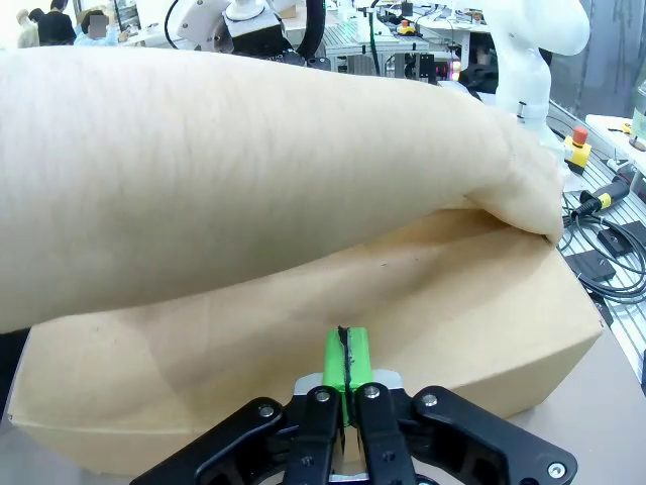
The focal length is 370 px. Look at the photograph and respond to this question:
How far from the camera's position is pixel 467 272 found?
0.199 m

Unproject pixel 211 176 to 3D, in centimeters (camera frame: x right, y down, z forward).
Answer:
(-3.1, -2.0, 9.8)

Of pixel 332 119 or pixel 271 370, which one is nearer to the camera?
pixel 332 119

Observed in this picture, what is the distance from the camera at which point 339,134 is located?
11.8cm

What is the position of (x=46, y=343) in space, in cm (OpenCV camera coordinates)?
(-17.0, 6.0, 17.5)

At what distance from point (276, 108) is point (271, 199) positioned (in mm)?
29

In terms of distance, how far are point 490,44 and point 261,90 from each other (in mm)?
2445

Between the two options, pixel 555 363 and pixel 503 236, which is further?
pixel 503 236

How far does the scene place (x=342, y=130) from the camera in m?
0.119

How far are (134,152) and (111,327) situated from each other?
14.1 cm

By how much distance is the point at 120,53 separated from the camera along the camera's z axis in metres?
0.091

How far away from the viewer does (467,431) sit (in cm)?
8.0

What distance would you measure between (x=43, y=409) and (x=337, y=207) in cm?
18.8

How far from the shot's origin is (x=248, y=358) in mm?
168

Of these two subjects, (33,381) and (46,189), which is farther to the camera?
(33,381)

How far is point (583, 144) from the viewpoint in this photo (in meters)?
0.691

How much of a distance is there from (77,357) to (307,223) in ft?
0.517

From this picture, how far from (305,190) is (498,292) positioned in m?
0.132

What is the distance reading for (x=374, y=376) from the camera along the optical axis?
11.7 centimetres

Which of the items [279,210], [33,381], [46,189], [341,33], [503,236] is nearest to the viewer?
[46,189]

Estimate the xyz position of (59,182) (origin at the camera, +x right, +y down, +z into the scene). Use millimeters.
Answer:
(-66, -16, 75)

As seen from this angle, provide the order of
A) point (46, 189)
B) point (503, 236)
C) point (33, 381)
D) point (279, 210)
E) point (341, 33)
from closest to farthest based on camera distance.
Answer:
1. point (46, 189)
2. point (279, 210)
3. point (33, 381)
4. point (503, 236)
5. point (341, 33)

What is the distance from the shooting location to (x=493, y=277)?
7.64 inches
